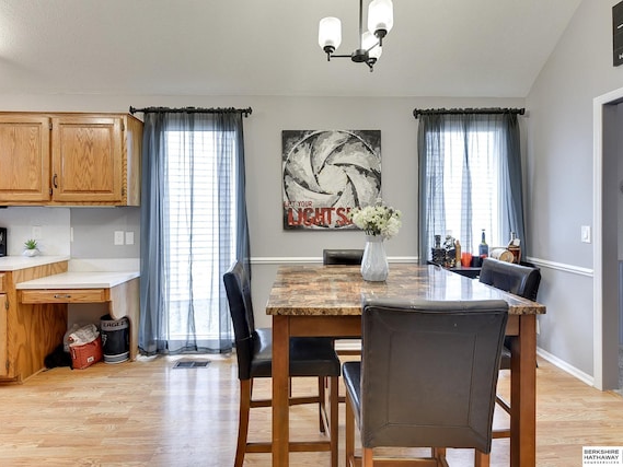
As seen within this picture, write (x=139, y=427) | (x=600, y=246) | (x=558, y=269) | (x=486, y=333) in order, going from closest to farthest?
(x=486, y=333) → (x=139, y=427) → (x=600, y=246) → (x=558, y=269)

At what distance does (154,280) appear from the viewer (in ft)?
11.2

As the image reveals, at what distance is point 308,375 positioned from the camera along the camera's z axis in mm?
1787

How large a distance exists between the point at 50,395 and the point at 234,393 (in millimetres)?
1296

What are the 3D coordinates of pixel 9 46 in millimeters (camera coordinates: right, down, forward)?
(-2439, -1511, 3082)

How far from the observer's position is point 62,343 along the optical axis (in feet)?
11.2

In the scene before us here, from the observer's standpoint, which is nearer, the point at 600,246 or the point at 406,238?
the point at 600,246

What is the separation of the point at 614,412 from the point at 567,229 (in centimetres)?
135

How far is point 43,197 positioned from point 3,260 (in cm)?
61

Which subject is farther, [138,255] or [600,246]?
[138,255]

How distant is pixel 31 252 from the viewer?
134 inches

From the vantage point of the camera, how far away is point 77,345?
3.18 meters

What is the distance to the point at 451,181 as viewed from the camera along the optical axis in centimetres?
360

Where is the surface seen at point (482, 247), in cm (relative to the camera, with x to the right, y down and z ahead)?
(157, 13, 351)

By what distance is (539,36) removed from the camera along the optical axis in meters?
3.13

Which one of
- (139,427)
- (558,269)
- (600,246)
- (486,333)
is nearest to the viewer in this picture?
(486,333)

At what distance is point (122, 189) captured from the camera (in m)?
3.18

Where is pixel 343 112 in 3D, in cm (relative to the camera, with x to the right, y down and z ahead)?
(30, -114, 360)

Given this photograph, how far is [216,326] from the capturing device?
11.5ft

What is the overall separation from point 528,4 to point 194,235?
3.28 meters

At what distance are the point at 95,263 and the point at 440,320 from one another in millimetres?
3366

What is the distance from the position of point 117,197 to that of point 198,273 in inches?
37.0

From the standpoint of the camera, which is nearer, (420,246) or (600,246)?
(600,246)
